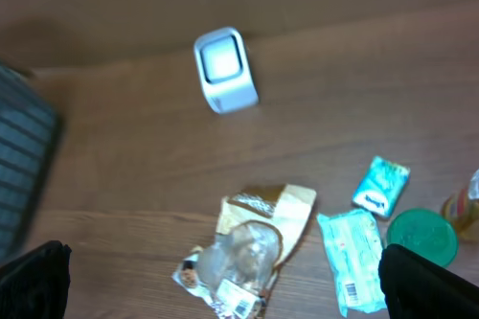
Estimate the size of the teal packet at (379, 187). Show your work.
Actual size ~ 7.2 cm
Edge pixels: (369, 209), (392, 163)
Apparent size = sqrt((392 - 369)**2 + (209 - 163)**2) = 51 px
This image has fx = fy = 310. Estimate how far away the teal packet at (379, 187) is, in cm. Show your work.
Depth = focal length * actual size / apparent size = 310 * 7.2 / 51 = 43.8 cm
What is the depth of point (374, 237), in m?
0.396
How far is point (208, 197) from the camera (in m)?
0.531
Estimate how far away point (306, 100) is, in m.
0.546
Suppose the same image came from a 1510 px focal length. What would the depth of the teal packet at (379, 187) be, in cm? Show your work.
Depth = focal length * actual size / apparent size = 1510 * 7.2 / 51 = 213.2 cm
